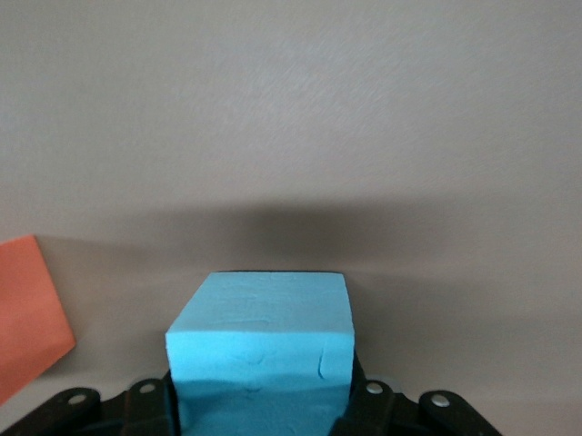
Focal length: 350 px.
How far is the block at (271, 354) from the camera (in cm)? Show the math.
True size ≈ 5.8 cm
Edge pixels: (167, 354), (353, 354)
Apparent size = 353 - 167 = 186 px
Depth = focal length × true size / apparent size = 350 × 5.8 / 186 = 10.9 cm
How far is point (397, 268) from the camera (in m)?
0.166
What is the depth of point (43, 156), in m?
0.163
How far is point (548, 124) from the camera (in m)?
0.150
